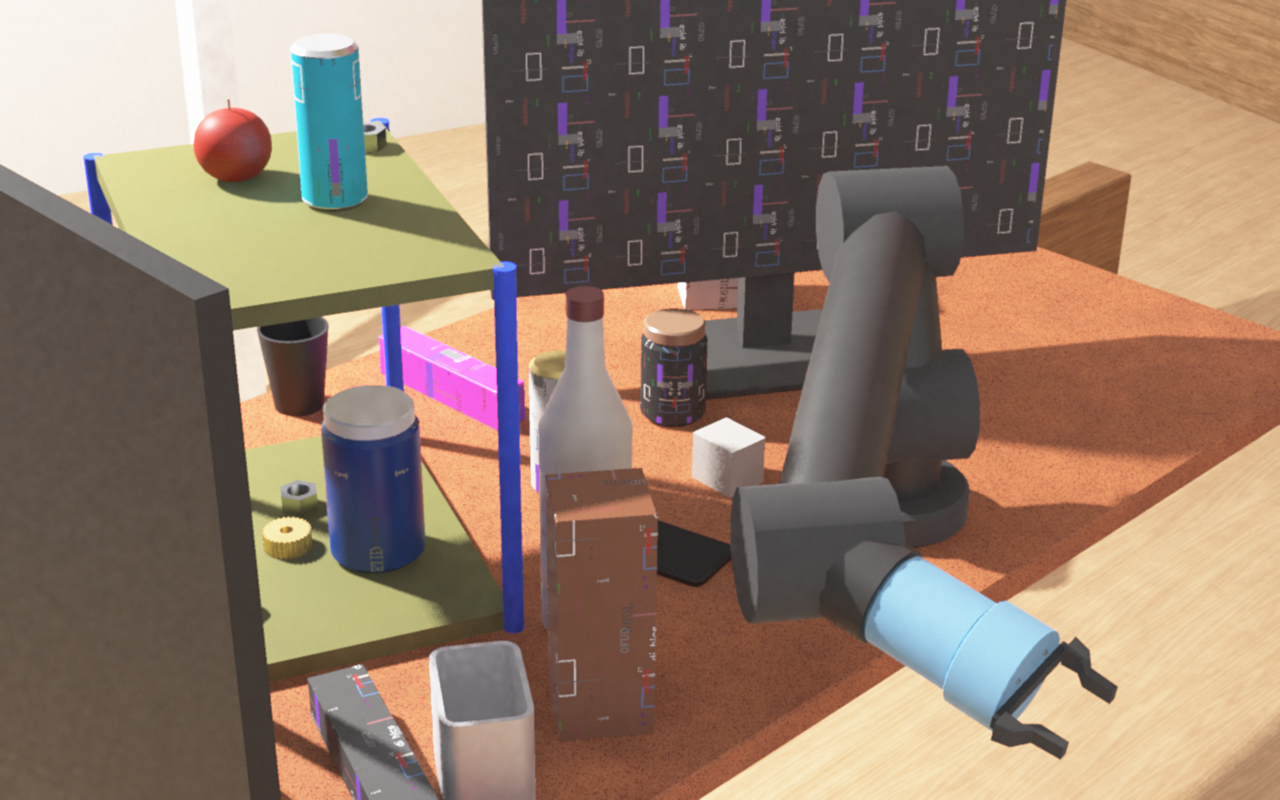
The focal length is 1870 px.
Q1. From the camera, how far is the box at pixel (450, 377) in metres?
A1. about 1.90 m

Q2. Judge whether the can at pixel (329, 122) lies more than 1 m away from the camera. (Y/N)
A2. Y

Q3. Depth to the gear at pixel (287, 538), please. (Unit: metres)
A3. about 1.62 m

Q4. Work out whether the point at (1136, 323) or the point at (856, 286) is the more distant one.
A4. the point at (1136, 323)

